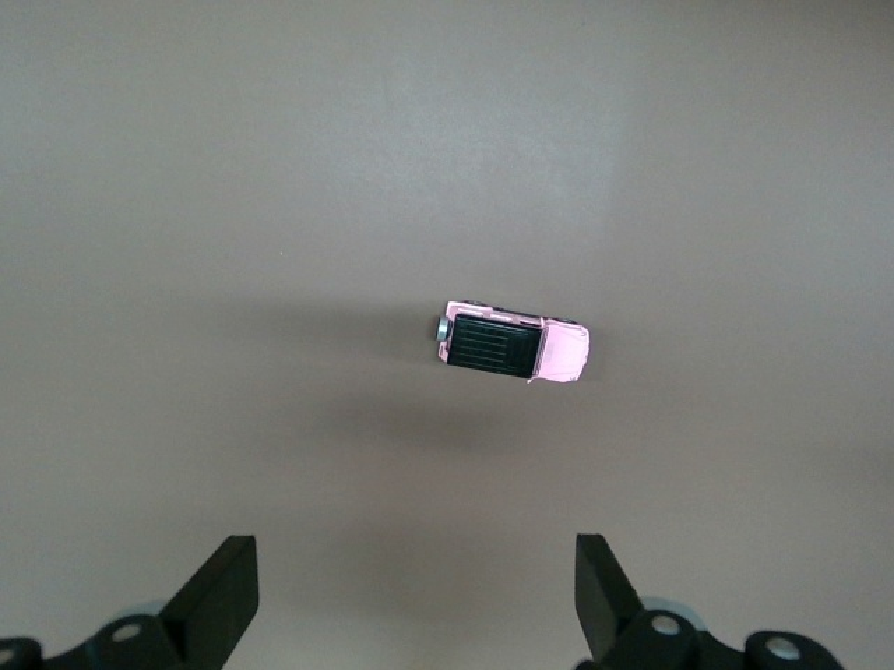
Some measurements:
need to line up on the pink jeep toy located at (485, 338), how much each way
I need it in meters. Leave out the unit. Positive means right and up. [0.037, 0.041]
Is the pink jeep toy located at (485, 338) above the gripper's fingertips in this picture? yes
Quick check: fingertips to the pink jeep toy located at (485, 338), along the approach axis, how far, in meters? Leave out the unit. 0.268
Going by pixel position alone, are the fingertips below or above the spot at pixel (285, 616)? above
